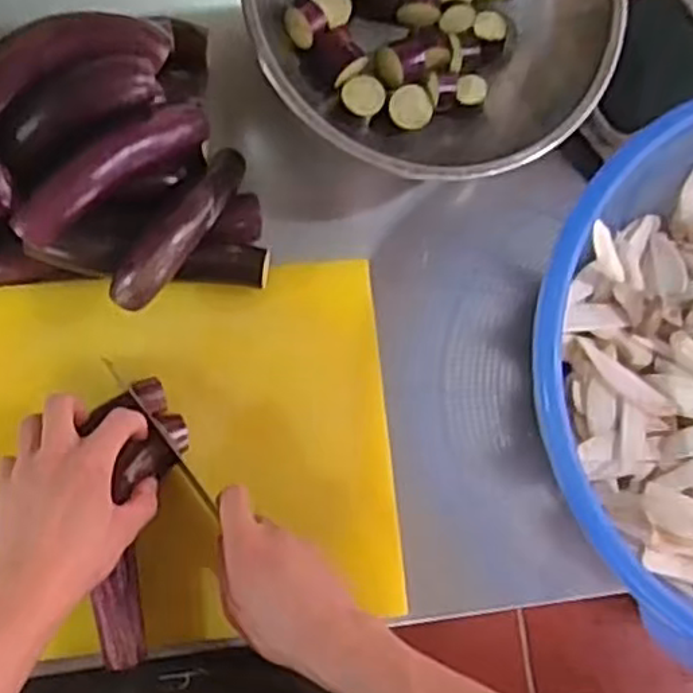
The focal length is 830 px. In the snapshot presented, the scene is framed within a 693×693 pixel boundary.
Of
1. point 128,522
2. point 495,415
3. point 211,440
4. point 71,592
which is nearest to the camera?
point 71,592

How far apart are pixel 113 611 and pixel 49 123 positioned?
365mm

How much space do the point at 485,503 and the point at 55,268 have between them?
0.420 meters

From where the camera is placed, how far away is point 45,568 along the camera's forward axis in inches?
19.09

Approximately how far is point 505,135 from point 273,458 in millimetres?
351

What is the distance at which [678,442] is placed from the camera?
0.728 metres

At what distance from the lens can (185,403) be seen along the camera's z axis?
0.661 m

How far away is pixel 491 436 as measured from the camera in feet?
2.472

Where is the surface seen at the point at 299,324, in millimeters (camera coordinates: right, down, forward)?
(-41, -17, 688)

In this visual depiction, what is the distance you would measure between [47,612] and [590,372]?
1.554 ft

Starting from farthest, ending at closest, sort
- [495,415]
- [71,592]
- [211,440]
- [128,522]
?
[495,415]
[211,440]
[128,522]
[71,592]

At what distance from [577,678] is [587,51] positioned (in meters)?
1.228

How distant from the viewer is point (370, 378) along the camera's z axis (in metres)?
0.701

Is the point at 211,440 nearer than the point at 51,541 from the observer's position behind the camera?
No

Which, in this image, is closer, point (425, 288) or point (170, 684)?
point (170, 684)

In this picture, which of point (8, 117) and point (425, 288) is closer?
point (8, 117)

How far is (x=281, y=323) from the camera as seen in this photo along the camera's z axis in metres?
0.684

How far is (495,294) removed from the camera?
0.774 m

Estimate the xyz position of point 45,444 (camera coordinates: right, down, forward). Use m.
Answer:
(-0.210, 0.068, 0.549)

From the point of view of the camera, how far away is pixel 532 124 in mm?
761

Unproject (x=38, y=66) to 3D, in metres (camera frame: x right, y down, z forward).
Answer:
(-0.221, -0.201, 0.577)

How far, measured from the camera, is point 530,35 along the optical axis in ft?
2.487

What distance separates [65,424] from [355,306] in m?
0.264
